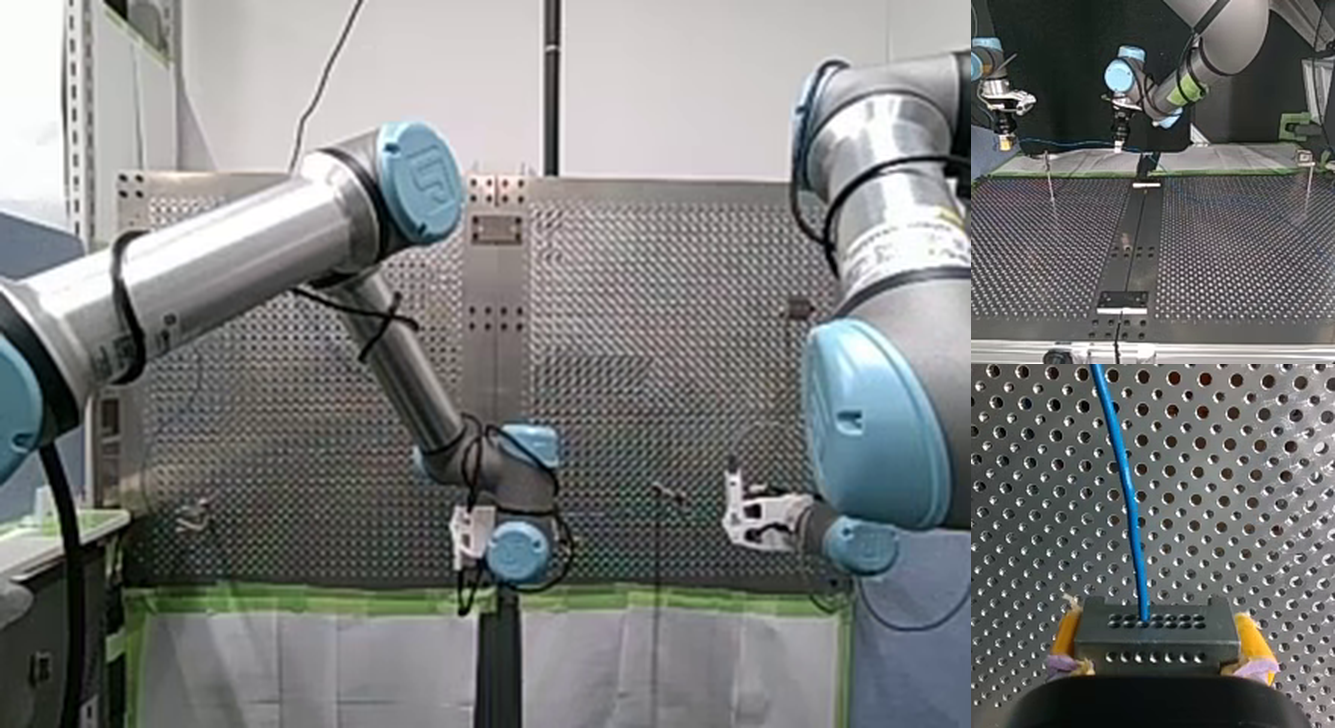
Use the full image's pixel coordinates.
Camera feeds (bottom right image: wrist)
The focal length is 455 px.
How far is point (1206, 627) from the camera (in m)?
0.12
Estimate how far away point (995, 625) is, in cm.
39.5
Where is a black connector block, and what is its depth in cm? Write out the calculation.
Pixel: (1155, 630)
Edges: (1074, 636), (1237, 636)
Size in pixels = 1237 - 1074 = 163 px
Actual size ≈ 4.1 cm
Depth = focal length · actual size / size in pixels = 455 · 4.1 / 163 = 11.4 cm
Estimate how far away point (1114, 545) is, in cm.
35.5
